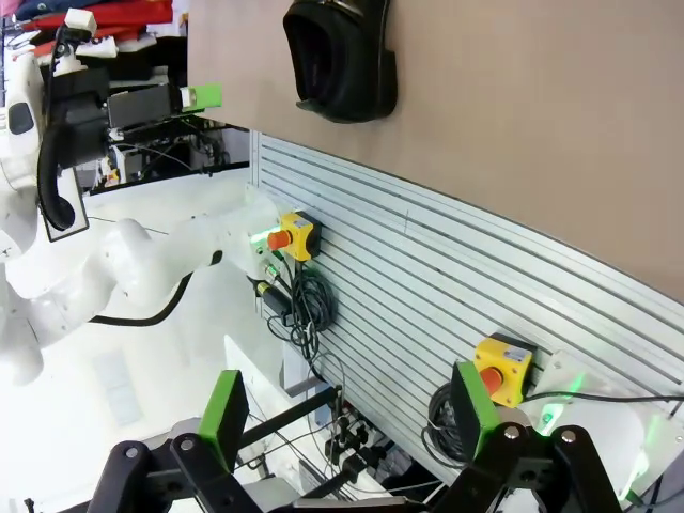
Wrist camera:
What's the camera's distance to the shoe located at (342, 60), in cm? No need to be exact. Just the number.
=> 34
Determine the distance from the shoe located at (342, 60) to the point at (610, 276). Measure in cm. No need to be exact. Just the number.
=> 38
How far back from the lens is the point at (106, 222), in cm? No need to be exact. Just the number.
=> 94
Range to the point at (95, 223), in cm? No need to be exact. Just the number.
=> 92
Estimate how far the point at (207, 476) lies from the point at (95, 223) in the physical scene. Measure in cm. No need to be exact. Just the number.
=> 107
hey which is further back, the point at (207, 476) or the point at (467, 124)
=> point at (467, 124)
